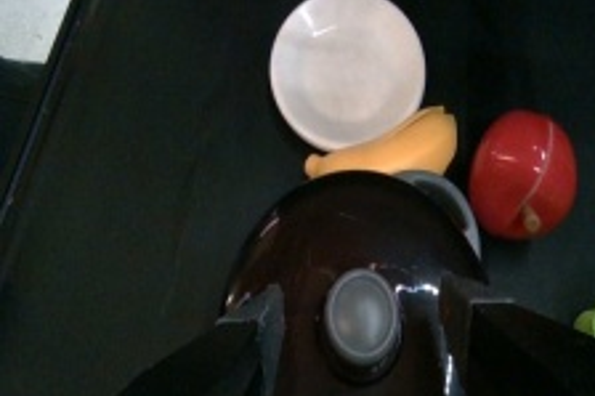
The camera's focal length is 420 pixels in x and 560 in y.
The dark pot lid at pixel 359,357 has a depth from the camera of 5.0 in.
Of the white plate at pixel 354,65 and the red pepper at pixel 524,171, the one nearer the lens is the red pepper.
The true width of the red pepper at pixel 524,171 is 2.1 in.
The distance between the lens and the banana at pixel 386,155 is 9.2 in.
